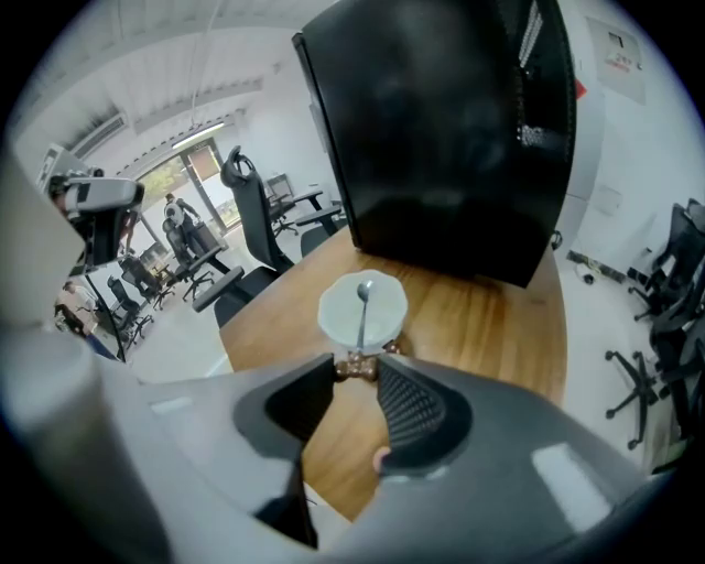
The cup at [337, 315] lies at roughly one hundred ninety millimetres from the camera.
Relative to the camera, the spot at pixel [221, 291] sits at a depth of four hundred ninety-four millimetres.
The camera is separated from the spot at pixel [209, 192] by three thousand four hundred sixty millimetres.
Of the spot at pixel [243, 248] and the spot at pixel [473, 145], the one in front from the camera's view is the spot at pixel [473, 145].
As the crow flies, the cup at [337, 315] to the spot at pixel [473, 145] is two hundred sixty-one millimetres.
